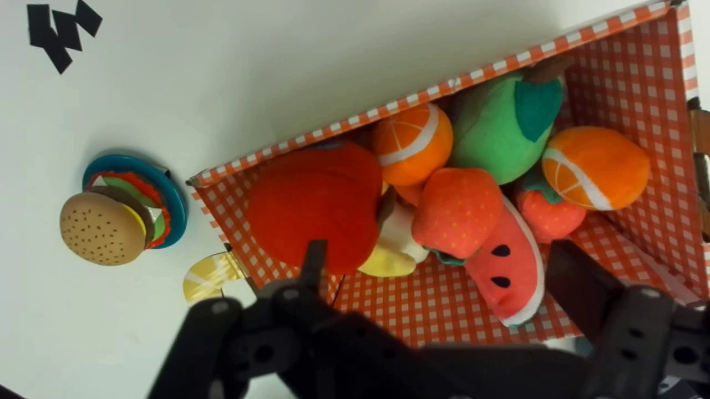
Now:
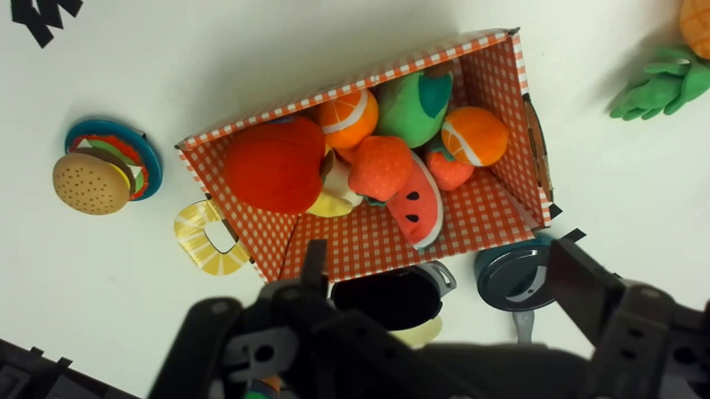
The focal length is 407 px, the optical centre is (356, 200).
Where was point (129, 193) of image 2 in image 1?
[145, 241]
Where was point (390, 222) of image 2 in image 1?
[466, 284]
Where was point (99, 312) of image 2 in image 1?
[121, 374]
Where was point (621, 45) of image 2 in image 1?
out of view
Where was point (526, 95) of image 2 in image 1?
[693, 101]
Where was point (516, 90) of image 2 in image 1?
[674, 94]
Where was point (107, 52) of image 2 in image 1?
[129, 76]
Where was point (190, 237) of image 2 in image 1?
hidden
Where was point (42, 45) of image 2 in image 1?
[60, 70]
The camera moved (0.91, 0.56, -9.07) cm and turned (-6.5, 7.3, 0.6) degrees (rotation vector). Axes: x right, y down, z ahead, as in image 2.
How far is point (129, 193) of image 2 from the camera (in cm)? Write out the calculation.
In image 1: (145, 241)
Lens distortion: small
With the camera's turn undone = (145, 241) rotated by (6.5, -7.3, -0.6) degrees = (76, 199)
Shift in x = 76 − 129 = -53 px
Pixels from centre = 76 − 356 = -280 px
Depth = (focal length × move right − pixels from centre × move ahead) / shift = (407 × 0.91 − (-280) × (-9.07)) / (-53) = (370.37 − 2539.6) / (-53) = -2169.23 / (-53) = 40.9 cm
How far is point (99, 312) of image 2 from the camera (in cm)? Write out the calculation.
In image 1: (121, 374)
Lens distortion: small
With the camera's turn undone = (121, 374) rotated by (6.5, -7.3, -0.6) degrees = (60, 337)
Shift in x = 60 − 99 = -39 px
Pixels from centre = 60 − 356 = -296 px
Depth = (focal length × move right − pixels from centre × move ahead) / shift = (407 × 0.91 − (-296) × (-9.07)) / (-39) = (370.37 − 2684.72) / (-39) = -2314.35 / (-39) = 59.3 cm
